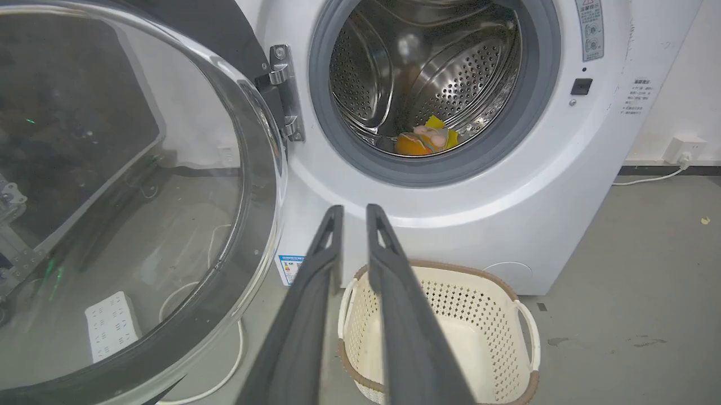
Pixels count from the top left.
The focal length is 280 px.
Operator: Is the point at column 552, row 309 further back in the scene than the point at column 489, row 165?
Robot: Yes
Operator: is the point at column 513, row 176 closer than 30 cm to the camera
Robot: No
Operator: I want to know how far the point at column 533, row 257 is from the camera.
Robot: Roughly 53.0 cm from the viewpoint.
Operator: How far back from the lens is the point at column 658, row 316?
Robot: Depth: 56.4 cm.
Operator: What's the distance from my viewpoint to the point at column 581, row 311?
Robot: Around 59.4 cm.
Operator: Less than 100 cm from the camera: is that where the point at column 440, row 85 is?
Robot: Yes
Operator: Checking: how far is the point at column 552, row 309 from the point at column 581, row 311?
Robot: Close to 6.0 cm.
